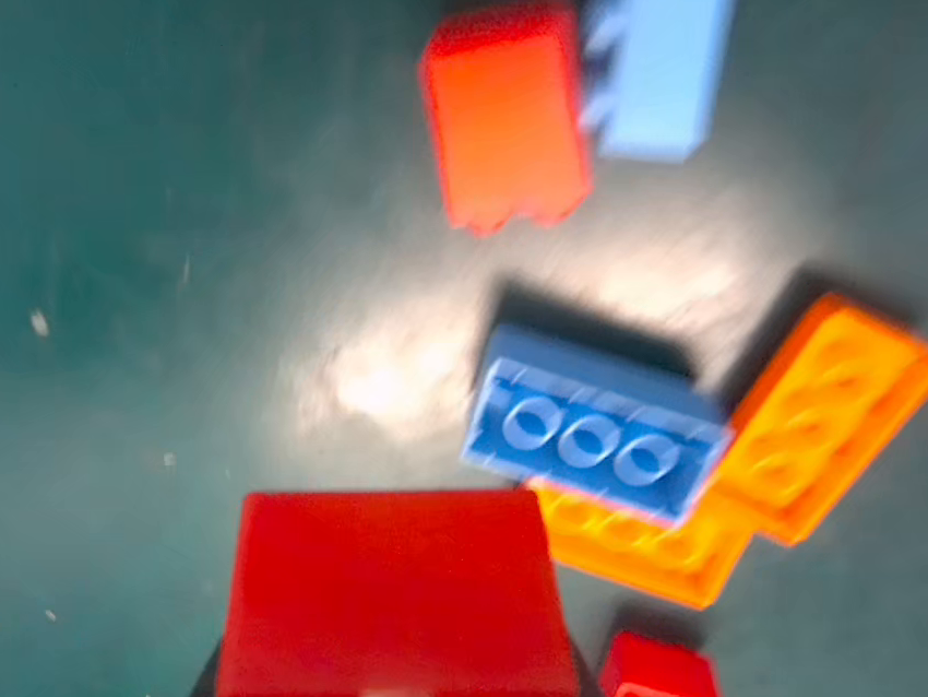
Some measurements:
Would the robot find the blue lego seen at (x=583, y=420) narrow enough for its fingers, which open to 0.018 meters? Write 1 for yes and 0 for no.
0
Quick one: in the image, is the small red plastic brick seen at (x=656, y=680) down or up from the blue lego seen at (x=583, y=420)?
down
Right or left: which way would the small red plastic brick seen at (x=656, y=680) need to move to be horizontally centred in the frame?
left
